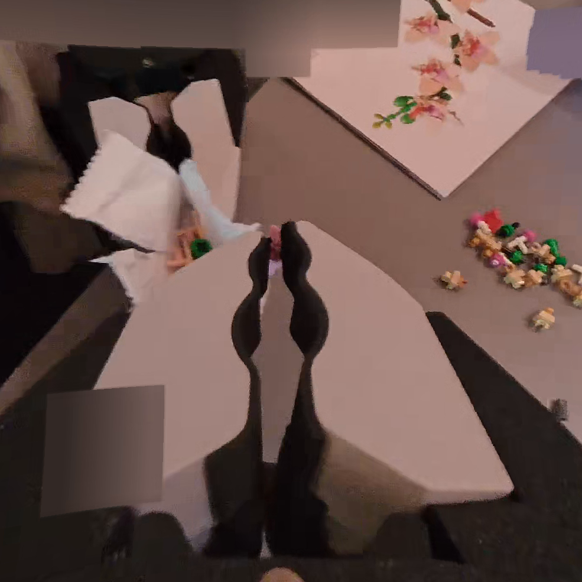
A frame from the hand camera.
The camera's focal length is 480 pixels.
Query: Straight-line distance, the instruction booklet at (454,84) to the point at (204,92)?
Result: approx. 19.1 cm
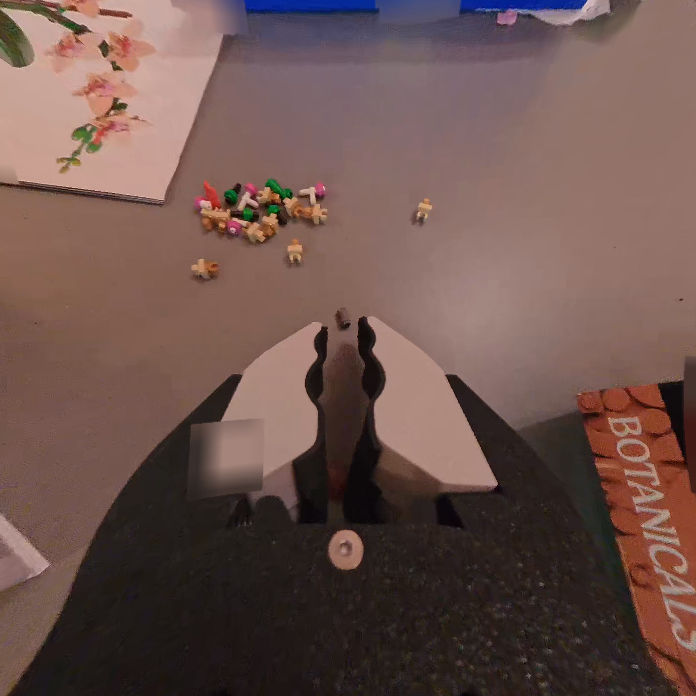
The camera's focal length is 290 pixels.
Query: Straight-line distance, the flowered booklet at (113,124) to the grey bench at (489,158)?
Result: approx. 24.8 cm
